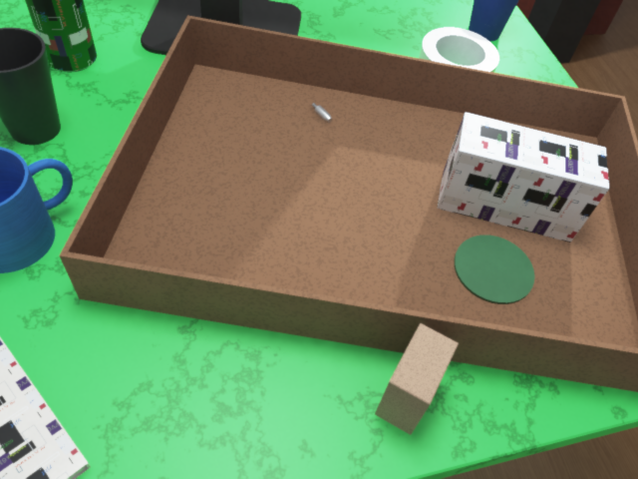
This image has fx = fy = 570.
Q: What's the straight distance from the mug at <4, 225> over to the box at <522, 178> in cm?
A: 52.9 cm
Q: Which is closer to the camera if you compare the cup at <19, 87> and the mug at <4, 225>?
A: The mug
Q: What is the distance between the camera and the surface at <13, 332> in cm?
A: 56.4 cm
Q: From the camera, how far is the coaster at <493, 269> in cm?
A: 64.9 cm
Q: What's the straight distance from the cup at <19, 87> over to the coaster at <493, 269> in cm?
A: 55.8 cm
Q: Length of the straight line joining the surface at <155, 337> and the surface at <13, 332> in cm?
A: 13.0 cm
